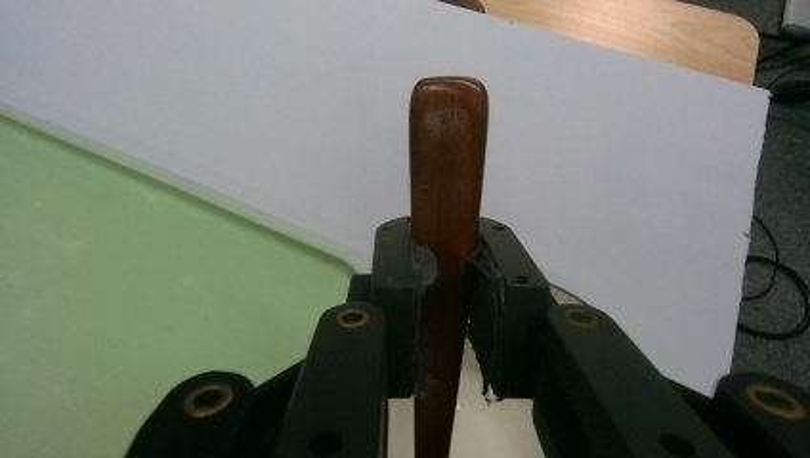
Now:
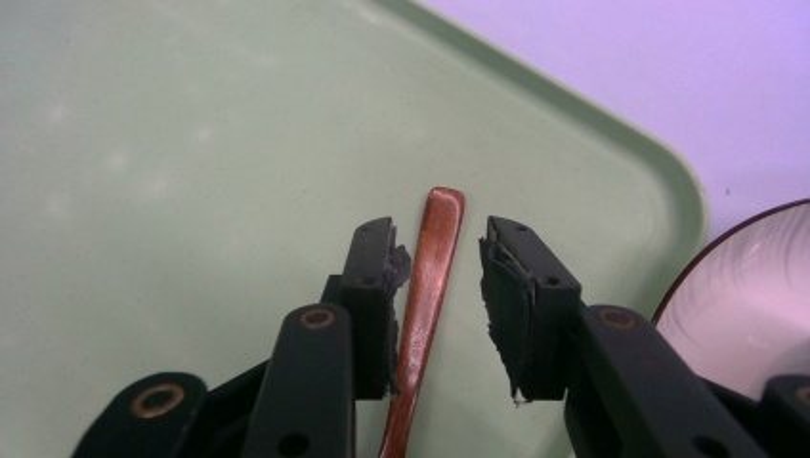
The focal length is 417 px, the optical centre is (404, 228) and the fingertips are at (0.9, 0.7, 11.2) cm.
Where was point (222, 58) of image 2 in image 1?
[39, 247]
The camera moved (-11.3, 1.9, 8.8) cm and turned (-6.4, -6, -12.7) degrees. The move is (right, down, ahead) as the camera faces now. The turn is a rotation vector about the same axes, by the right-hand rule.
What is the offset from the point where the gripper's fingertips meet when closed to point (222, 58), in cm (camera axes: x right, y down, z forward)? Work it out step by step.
Match in image 1: (39, 247)
Lens distortion: small
Corrected for the turn = (39, 247) rotated by (6.4, 6, 12.7) degrees = (115, 130)
Disparity in x = 115 - 222 = -107 px
Pixels from centre = 115 - 404 = -289 px
Depth = (focal length * move right - pixels from centre * move ahead) / disparity = (417 * (-11.3) - (-289) * 8.8) / (-107) = (-4712.1 - (-2543.2)) / (-107) = -2168.9 / (-107) = 20.3 cm
Right of the camera = (x - centre x) * depth / focal length = (222 - 404) * 20.3 / 417 = -8.9 cm
Down from the camera = (y - centre y) * depth / focal length = (58 - 228) * 20.3 / 417 = -8.3 cm
From the fingertips = (right, down, depth) - fingertips = (-8.9, -8.3, 20.3) - (0.9, 0.7, 11.2) = (-9.8, -9.0, 9.1) cm
Between the fingers? no
